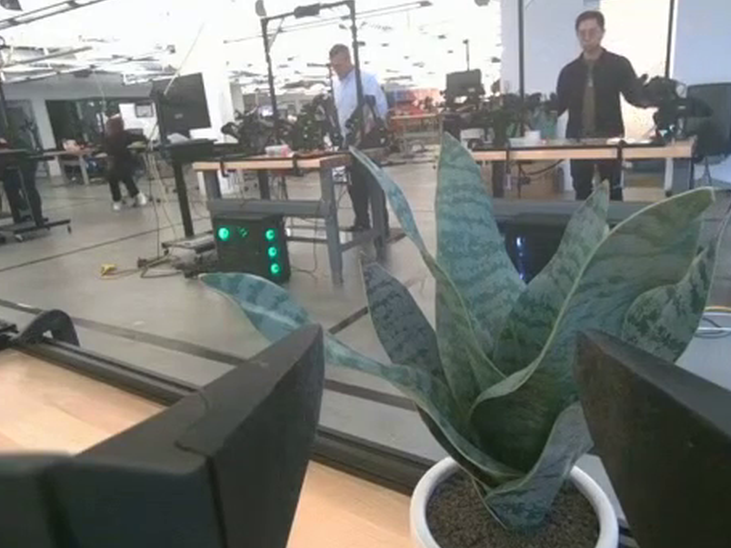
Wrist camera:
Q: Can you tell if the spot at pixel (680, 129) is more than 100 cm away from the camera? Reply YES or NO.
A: YES
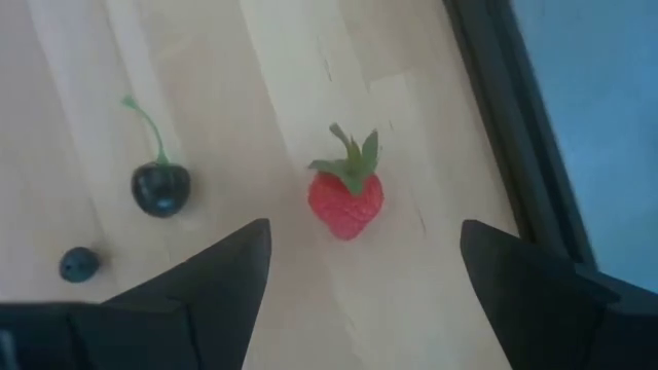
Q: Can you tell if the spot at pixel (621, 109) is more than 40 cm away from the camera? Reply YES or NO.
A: NO
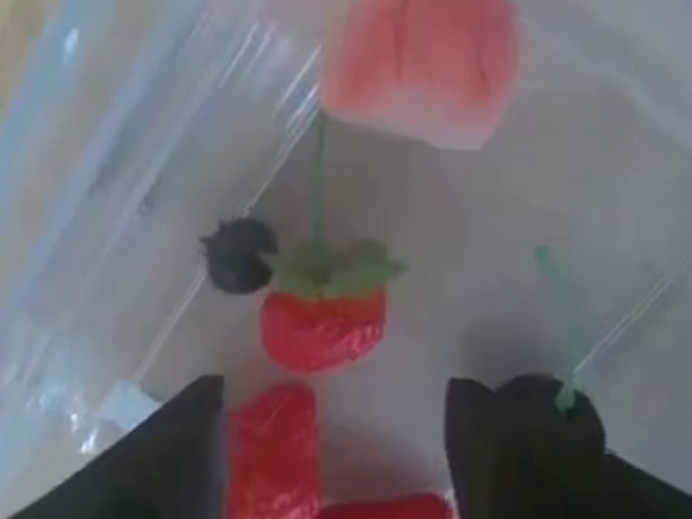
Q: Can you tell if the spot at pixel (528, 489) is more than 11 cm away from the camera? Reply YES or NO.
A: NO
